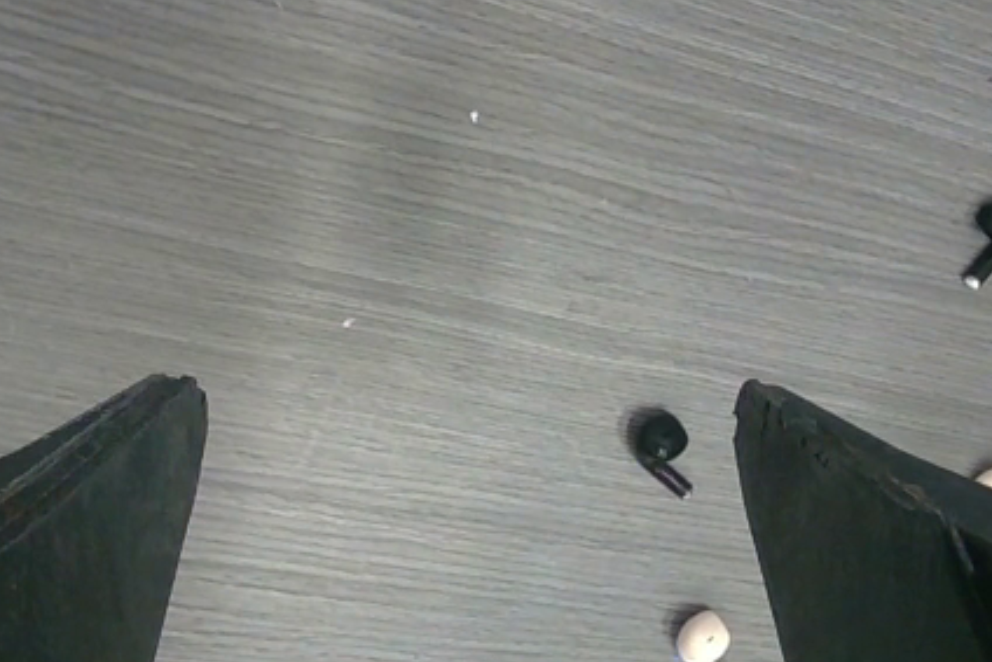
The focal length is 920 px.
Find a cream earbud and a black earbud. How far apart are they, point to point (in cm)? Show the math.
Cream earbud: pixel (703, 644), depth ~ 30.6 cm
Black earbud: pixel (660, 438), depth ~ 29.4 cm
Gap across the image ~ 7.3 cm
Depth gap = 30.6 - 29.4 = 1.2 cm
Distance = sqrt(gap across the image**2 + depth gap**2) = sqrt(7.3**2 + 1.2**2) = 7.4 cm
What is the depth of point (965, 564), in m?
0.079
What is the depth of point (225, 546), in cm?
27.7
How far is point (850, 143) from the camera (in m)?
0.306
